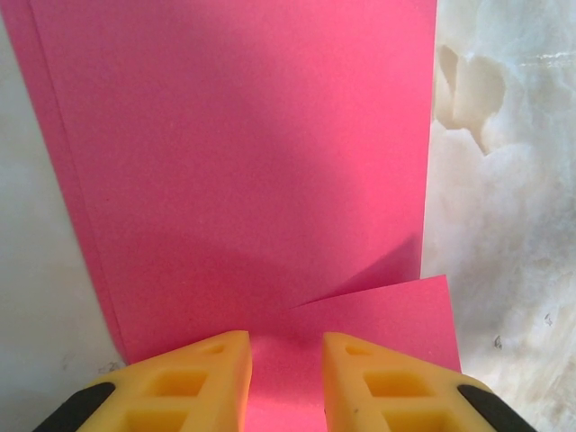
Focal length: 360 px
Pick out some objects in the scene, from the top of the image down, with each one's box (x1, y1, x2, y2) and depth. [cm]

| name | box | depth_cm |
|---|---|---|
| red paper sheet | [32, 0, 434, 360] | 7.8 |
| red paper sheet | [246, 277, 460, 432] | 12.3 |

